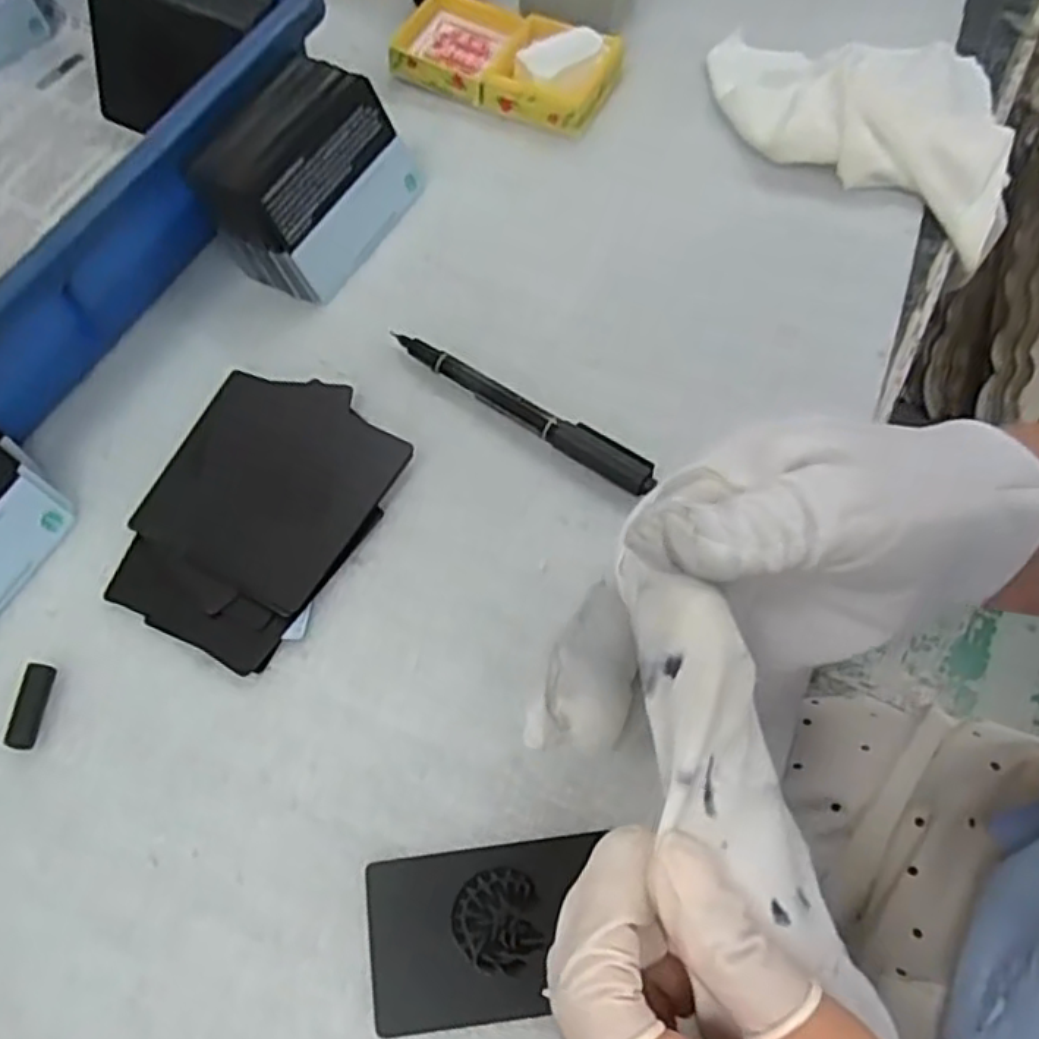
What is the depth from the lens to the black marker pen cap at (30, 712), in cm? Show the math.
Edge pixels: (44, 663), (16, 752)
Real span parallel to the image plane ≈ 3.4 cm
Apparent span = sqrt((44 - 16)^2 + (752 - 663)^2) = 93 px
Focal length ≈ 830 px
Depth = focal length * real span / apparent span = 830 * 3.4 / 93 = 30.3 cm
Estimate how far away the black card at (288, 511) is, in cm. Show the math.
Edge pixels: (342, 386), (211, 576)
Real span parallel to the image plane ≈ 9.2 cm
Apparent span = sqrt((342 - 211)^2 + (576 - 386)^2) = 231 px
Depth = focal length * real span / apparent span = 830 * 9.2 / 231 = 33.1 cm
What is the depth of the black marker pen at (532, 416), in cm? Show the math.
Edge pixels: (403, 333), (652, 488)
Real span parallel to the image plane ≈ 12.3 cm
Apparent span = sqrt((652 - 403)^2 + (488 - 333)^2) = 293 px
Depth = focal length * real span / apparent span = 830 * 12.3 / 293 = 34.8 cm
